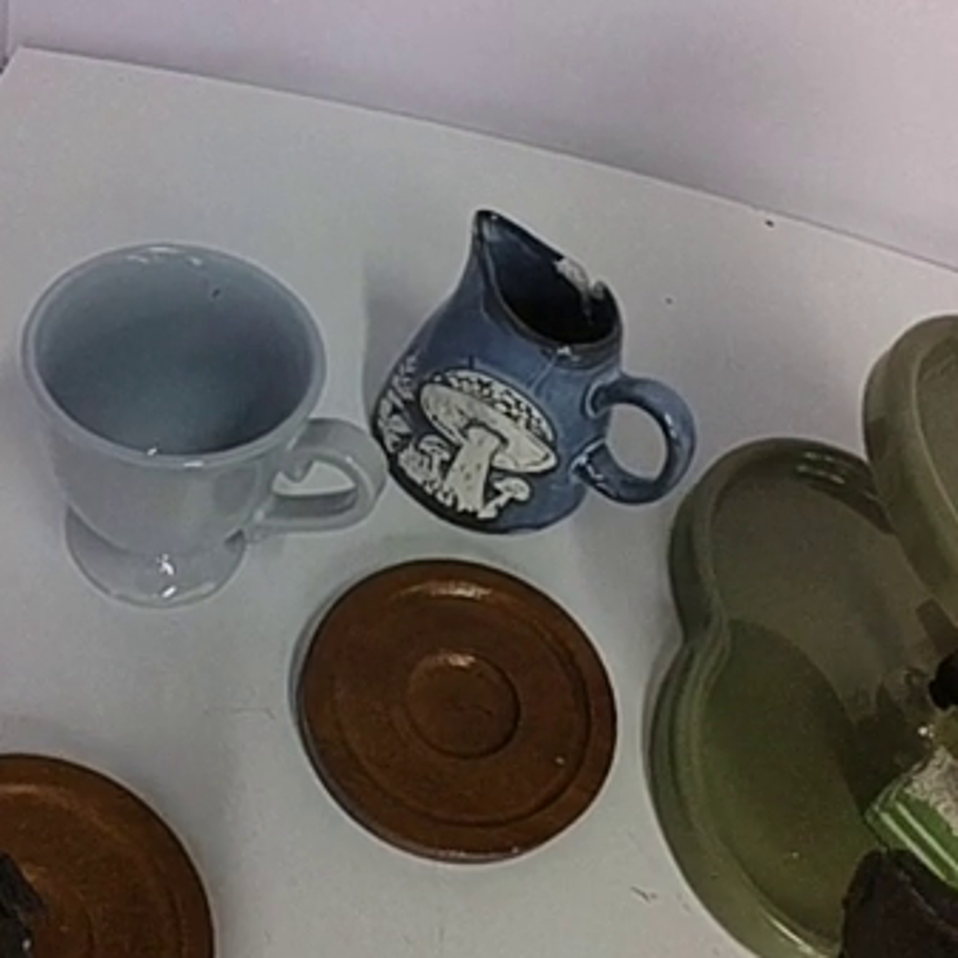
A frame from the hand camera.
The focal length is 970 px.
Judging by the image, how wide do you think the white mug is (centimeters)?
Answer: About 8.1 centimetres.
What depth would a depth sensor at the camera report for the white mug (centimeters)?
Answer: About 32.3 centimetres.
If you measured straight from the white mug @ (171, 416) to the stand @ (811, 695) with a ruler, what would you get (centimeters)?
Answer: About 26.9 centimetres.
